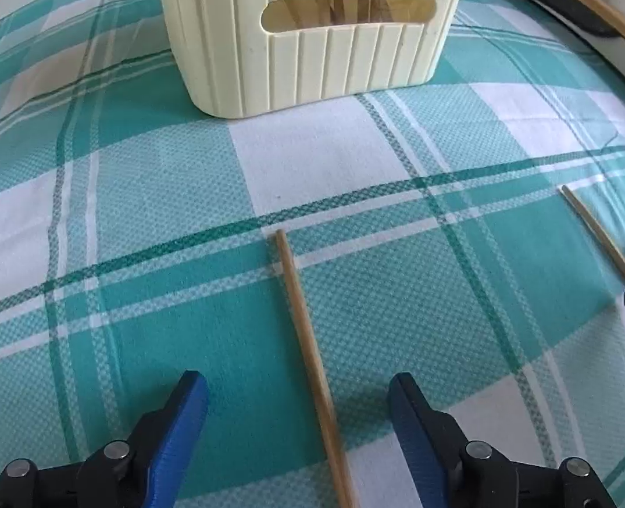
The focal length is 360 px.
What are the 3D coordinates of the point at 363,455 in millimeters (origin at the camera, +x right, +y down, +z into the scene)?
(18, 68, 108)

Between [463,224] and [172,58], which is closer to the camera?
[463,224]

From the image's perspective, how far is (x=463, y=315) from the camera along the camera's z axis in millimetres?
136

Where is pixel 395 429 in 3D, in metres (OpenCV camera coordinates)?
(0.028, 0.058, 0.107)

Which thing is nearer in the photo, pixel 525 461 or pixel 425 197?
pixel 525 461

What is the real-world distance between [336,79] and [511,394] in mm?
175

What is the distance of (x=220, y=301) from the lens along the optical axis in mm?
131

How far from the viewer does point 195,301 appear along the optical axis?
130 mm

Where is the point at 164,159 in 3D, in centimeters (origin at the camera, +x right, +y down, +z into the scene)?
(-7.3, -4.8, 16.4)

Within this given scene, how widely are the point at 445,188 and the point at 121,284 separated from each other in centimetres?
15.4

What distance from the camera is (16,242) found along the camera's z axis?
0.136m

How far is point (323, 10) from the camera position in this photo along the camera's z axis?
0.457 feet

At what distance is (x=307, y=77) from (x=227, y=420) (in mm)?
164

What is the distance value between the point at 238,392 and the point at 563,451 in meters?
0.139

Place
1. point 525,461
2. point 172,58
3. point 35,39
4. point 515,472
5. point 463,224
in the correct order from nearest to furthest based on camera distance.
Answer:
point 515,472 < point 525,461 < point 463,224 < point 172,58 < point 35,39

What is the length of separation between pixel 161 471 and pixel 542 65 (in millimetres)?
410

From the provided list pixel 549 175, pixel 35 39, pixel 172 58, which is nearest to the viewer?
pixel 549 175

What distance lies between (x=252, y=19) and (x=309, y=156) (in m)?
0.072

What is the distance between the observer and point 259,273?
138mm

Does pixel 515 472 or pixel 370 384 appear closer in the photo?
pixel 515 472

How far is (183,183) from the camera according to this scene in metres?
0.157

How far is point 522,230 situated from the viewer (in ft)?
0.530

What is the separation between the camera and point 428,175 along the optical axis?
17.1 cm
